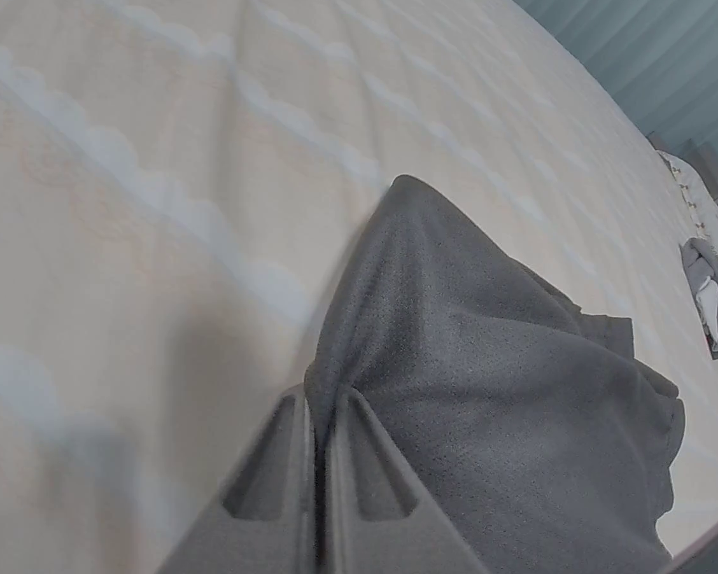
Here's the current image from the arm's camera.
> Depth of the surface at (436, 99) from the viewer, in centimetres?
21.3 centimetres
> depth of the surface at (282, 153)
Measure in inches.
5.2 inches
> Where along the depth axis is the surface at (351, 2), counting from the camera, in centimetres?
21.5 centimetres
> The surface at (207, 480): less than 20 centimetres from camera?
yes
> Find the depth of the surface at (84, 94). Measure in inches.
3.6 inches
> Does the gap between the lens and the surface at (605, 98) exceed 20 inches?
yes
